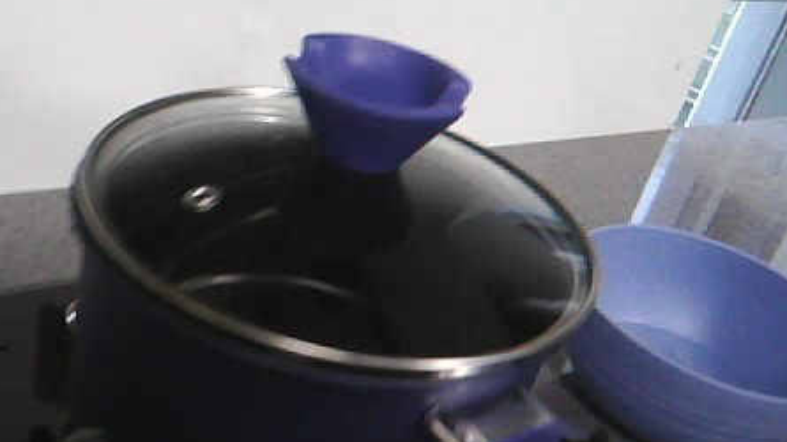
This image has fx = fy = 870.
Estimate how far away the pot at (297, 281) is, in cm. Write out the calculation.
True size: about 15.3 cm
Edges: (78, 325), (580, 321)
Size in pixels = sqrt((580 - 78)^2 + (325 - 321)^2) = 502 px
Distance from the camera = focal length * true size / size in pixels = 870 * 15.3 / 502 = 26.5 cm
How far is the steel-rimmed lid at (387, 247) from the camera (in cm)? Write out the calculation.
True size: about 16.1 cm
Edges: (80, 169), (590, 300)
Size in pixels = sqrt((590 - 80)^2 + (300 - 169)^2) = 527 px
Distance from the camera = focal length * true size / size in pixels = 870 * 16.1 / 527 = 26.6 cm
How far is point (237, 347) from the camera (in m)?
0.22
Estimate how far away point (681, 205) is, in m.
0.71
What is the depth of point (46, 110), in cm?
50.3
